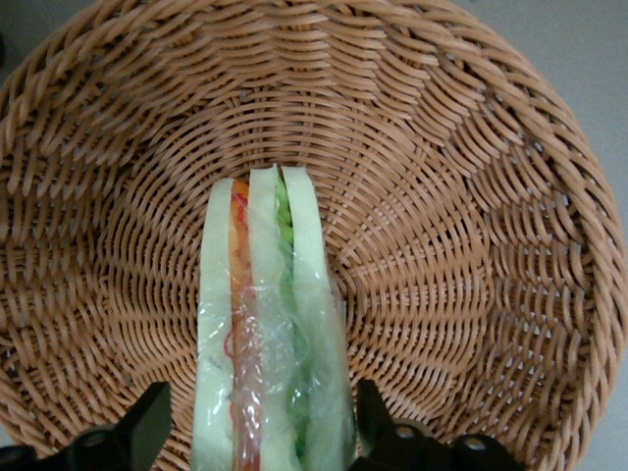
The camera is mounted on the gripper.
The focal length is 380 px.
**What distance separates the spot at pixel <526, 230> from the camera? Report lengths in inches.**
6.7

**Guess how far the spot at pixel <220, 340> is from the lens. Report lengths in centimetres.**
13.4

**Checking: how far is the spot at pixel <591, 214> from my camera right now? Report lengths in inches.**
5.7

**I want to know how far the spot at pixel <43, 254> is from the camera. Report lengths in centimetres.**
18.8

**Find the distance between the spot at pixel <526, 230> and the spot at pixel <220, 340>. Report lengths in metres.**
0.140

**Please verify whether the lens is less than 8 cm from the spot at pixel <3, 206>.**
No.

